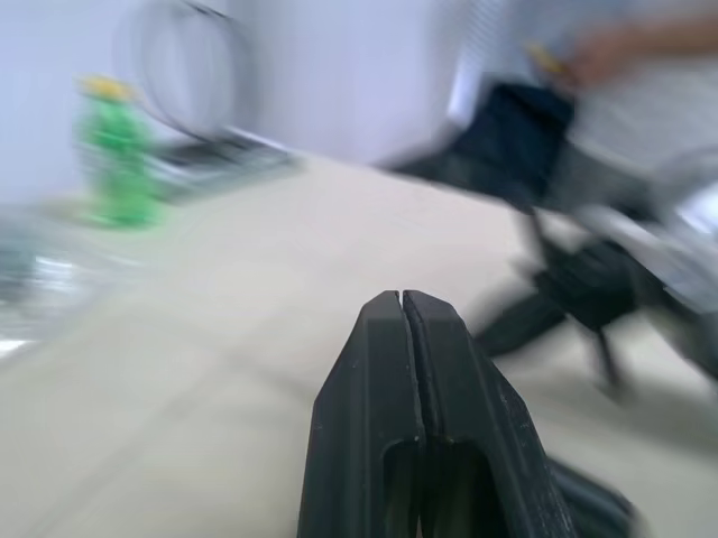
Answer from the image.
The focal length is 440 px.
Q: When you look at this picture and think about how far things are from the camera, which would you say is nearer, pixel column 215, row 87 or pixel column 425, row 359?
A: pixel column 425, row 359
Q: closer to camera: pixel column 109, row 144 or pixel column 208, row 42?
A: pixel column 109, row 144
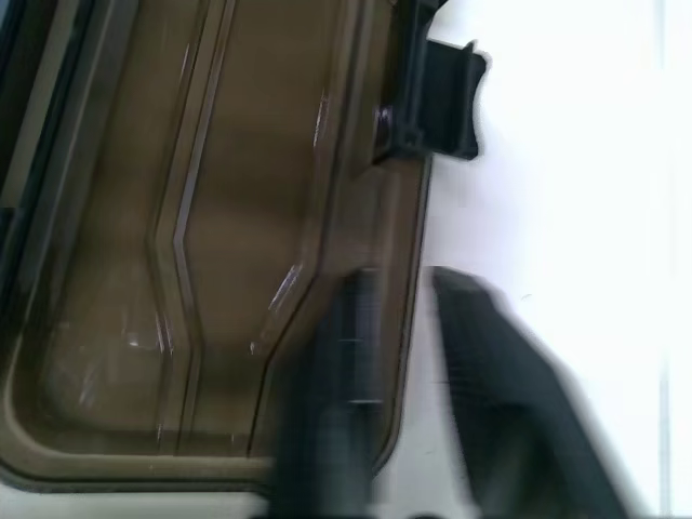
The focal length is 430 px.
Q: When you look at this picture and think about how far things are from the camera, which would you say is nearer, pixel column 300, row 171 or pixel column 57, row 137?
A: pixel column 57, row 137
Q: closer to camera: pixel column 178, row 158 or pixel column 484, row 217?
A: pixel column 178, row 158
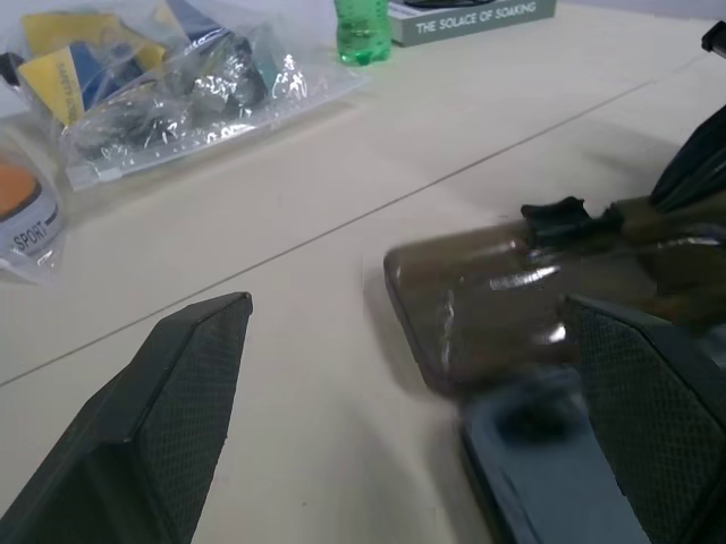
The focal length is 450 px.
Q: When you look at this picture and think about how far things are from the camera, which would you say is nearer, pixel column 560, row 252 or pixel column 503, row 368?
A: pixel column 503, row 368
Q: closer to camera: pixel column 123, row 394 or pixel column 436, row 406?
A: pixel column 123, row 394
